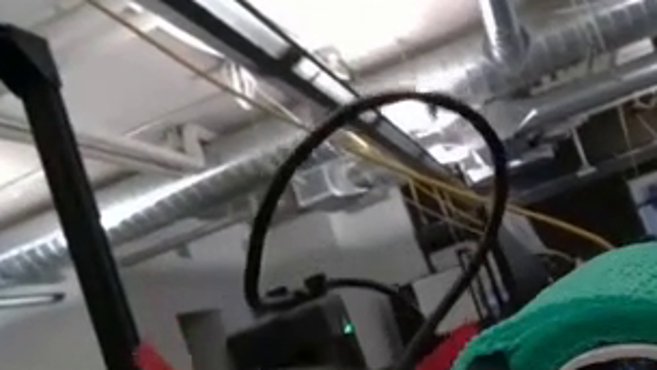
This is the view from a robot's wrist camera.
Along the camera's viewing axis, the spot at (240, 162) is 487.9 centimeters out.
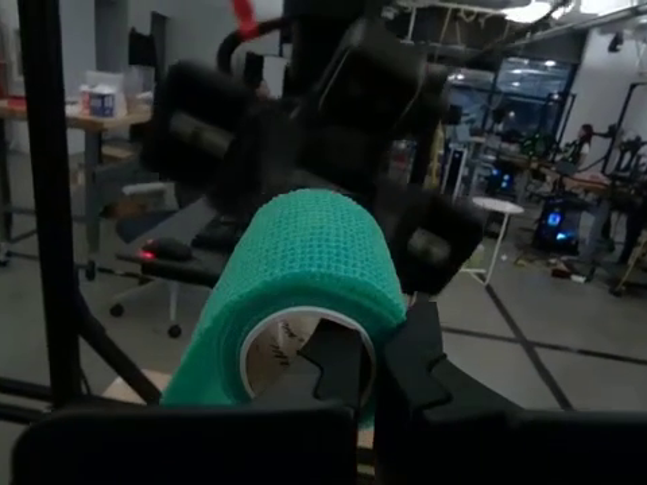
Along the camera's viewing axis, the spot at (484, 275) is 373.5 centimeters out.
